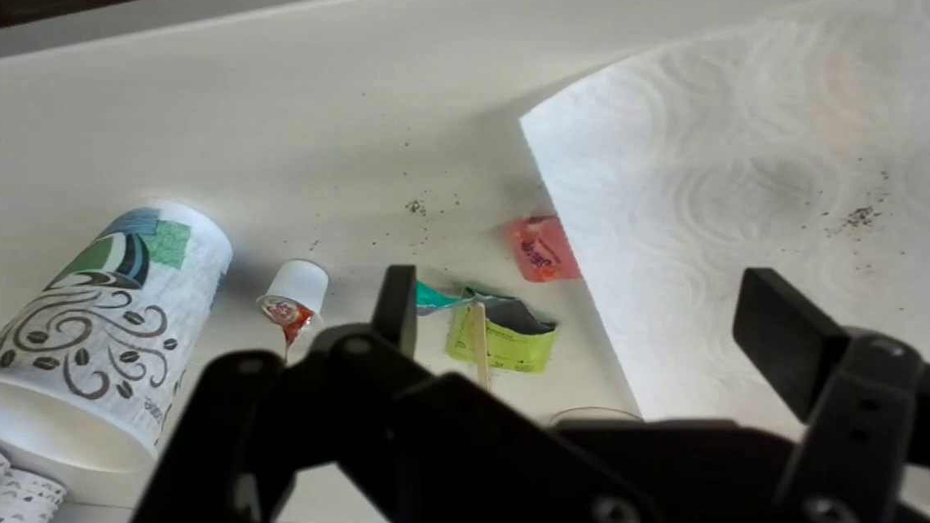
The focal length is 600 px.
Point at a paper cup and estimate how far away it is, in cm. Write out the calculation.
Location: (123, 328)
Edges: (33, 454), (123, 215)
Span in the image = √((123 - 33)² + (454 - 215)²) = 255 px
Physical span ≈ 11.8 cm
Depth = focal length × physical span / span in the image = 600 × 11.8 / 255 = 27.8 cm
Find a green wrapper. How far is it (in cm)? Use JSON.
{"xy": [507, 348], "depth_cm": 33.9}
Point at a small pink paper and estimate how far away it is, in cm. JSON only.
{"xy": [542, 248], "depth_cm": 27.9}
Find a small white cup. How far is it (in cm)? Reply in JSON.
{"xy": [298, 283], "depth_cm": 31.6}
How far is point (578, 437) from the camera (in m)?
0.092
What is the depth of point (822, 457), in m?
0.078
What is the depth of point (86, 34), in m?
0.252
